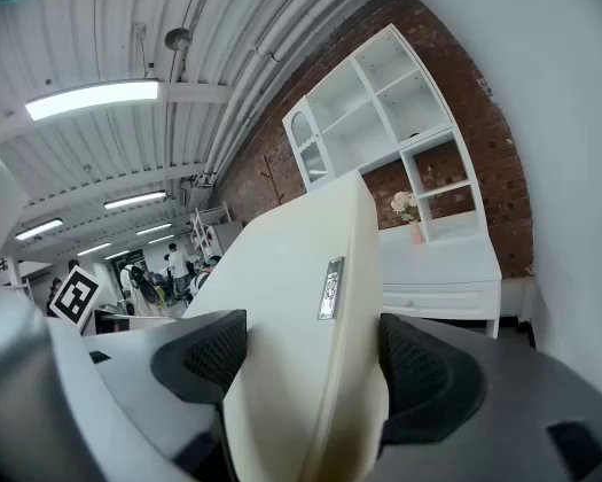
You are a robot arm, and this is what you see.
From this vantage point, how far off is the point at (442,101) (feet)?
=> ~1.6 feet
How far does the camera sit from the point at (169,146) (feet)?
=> ~7.2 feet
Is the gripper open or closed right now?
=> The gripper is partly open, with its black-padded fingers on either side of a cream-coloured object.
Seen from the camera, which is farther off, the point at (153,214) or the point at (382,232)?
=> the point at (153,214)
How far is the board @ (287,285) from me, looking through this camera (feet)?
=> ~0.4 feet
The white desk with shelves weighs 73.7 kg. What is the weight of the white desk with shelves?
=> 73.7 kg
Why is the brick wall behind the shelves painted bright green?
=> The brick wall isn't green; it is reddish-brown.
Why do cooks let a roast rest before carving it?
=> Resting lets the juices settle back through the meat, so less runs out when it is cut.
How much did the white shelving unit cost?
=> I can't tell the price of the shelving unit from a photo.
